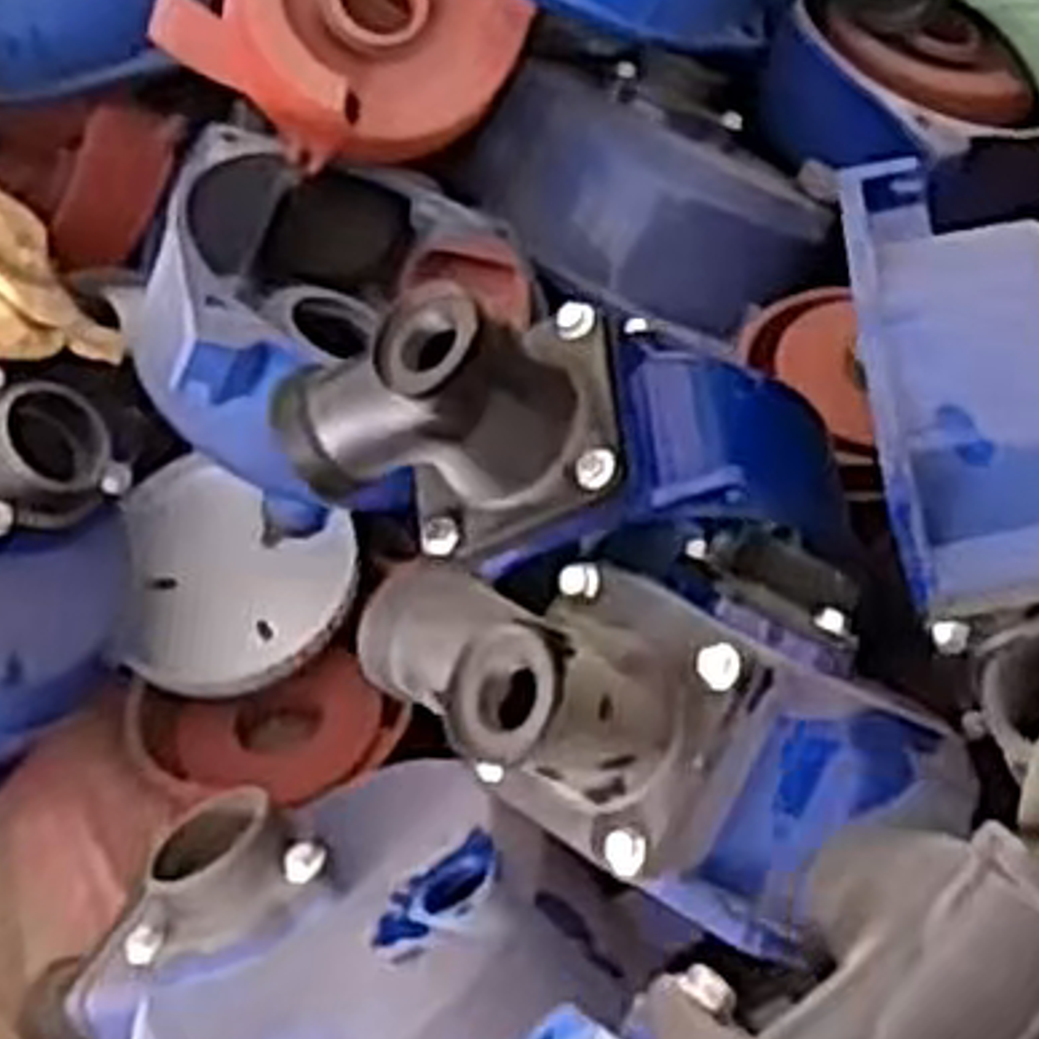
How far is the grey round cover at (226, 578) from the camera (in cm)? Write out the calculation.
Edges: (196, 454), (196, 701)
Physical span ≈ 13.1 cm
Apparent span = 701 − 454 = 247 px
Focal length ≈ 1850 px
Depth = focal length × physical span / apparent span = 1850 × 13.1 / 247 = 98.1 cm
